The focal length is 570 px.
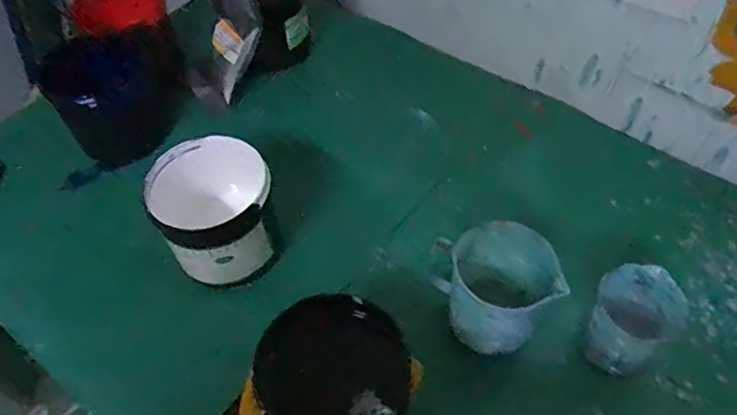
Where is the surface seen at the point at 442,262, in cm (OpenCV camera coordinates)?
(7.5, 5.6, 57.8)

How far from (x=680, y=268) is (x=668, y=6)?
0.297m

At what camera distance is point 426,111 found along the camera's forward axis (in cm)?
82.1

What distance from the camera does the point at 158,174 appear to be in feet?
1.984

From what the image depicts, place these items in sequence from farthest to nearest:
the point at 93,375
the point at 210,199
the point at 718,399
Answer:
the point at 93,375, the point at 210,199, the point at 718,399

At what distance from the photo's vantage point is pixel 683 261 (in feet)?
2.091

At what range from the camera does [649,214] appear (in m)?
0.673

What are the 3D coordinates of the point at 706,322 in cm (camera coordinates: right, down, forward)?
(34.9, 11.8, 59.1)

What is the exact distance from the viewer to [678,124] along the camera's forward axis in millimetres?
735

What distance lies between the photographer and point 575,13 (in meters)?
0.748

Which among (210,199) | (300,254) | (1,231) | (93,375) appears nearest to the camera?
(210,199)

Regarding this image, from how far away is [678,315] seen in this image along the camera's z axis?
1.737ft

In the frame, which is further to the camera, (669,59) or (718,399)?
(669,59)

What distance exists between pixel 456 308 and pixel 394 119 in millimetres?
352

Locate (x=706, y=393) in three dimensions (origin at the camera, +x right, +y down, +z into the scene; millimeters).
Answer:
(321, 177, 546)

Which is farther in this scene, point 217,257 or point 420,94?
point 420,94

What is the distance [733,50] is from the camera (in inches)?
25.02

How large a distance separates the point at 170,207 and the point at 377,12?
0.649m

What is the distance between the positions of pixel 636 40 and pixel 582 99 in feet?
0.372

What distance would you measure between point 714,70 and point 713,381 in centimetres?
35.0

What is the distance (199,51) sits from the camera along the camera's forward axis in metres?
0.842

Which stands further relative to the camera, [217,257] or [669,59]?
[669,59]

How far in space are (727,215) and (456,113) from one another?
35.4 centimetres
